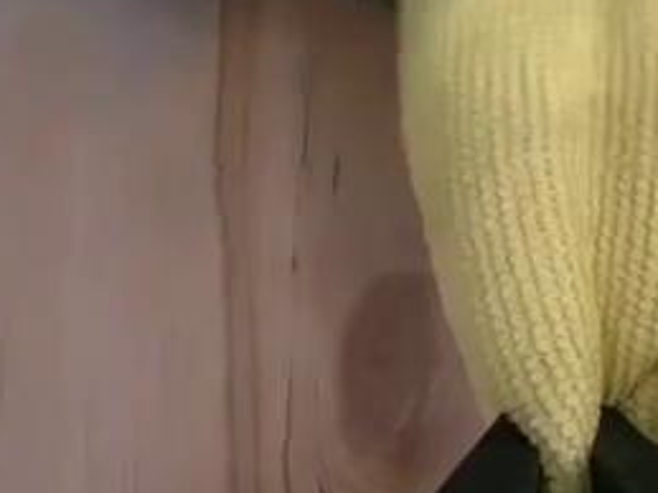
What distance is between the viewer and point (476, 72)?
0.10 meters

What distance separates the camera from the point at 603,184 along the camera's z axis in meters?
0.09

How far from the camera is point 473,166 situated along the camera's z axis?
0.10 meters

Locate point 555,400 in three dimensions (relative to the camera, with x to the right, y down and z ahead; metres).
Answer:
(0.025, 0.017, 0.088)

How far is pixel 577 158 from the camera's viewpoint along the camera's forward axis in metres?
0.09

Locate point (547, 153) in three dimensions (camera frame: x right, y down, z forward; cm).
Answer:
(2.6, -1.1, 9.4)

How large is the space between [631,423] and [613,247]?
0.83 inches

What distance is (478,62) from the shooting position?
0.10m

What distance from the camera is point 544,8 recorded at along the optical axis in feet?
0.33

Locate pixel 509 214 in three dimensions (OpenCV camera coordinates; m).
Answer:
(0.021, -0.004, 0.094)

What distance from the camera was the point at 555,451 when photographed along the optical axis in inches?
3.44

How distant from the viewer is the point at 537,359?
0.296 ft

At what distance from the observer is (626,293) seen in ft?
0.30
